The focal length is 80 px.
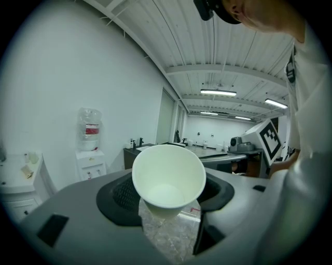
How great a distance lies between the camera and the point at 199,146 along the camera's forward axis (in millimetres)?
5182

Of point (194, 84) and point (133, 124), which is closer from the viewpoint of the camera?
point (133, 124)

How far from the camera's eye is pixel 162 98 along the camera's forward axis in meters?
2.62

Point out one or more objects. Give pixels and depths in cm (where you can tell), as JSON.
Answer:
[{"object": "white water dispenser", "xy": [89, 150]}, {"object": "white paper cup", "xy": [169, 179], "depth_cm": 8.1}]

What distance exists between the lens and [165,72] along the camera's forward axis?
1.80m

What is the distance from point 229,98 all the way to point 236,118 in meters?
2.39

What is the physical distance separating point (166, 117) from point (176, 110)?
830 millimetres

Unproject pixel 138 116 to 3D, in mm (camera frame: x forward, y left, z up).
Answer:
(1514, 560, 321)

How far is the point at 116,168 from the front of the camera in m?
1.15

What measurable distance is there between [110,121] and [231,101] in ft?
13.51

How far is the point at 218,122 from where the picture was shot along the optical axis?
4.63 meters

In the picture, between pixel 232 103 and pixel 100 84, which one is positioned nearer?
pixel 100 84

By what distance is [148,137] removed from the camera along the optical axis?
1.89 m

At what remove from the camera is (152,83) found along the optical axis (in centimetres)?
170.5

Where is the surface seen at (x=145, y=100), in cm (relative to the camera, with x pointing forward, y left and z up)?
(162.5, 45.0, 69.3)

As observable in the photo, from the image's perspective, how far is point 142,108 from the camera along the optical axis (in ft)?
5.18

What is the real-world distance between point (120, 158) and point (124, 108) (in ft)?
2.84

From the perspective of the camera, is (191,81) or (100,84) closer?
(100,84)
